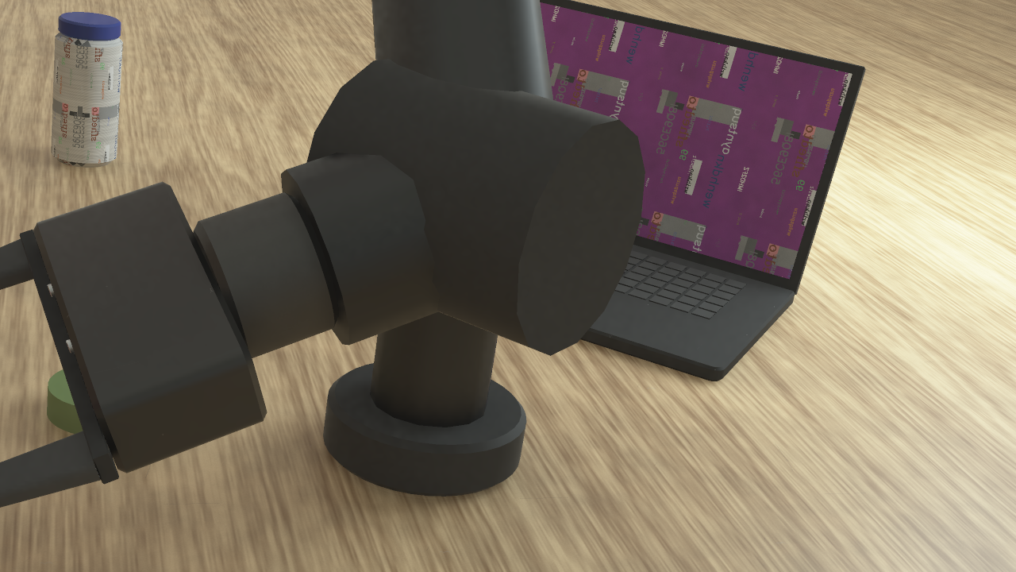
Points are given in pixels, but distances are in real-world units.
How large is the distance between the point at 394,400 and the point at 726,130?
0.561 m

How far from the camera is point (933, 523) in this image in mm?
904

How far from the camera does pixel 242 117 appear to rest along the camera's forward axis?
156.7 cm

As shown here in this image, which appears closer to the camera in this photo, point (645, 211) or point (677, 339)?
point (677, 339)

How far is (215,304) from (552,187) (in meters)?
0.130

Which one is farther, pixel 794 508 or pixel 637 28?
pixel 637 28

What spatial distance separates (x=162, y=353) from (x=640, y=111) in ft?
2.903

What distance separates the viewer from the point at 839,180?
67.24 inches

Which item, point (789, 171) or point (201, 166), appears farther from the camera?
point (201, 166)

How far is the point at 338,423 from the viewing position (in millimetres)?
847

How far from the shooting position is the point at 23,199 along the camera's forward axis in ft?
3.972

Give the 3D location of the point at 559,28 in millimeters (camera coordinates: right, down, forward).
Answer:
(50, -249, 1355)

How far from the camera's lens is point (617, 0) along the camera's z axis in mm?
2813

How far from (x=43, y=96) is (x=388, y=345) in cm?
84.3

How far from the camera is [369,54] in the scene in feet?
6.490

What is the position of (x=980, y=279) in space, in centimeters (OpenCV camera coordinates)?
(48.0, -0.7, 141.7)

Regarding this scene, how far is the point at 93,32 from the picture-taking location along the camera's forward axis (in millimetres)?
1271
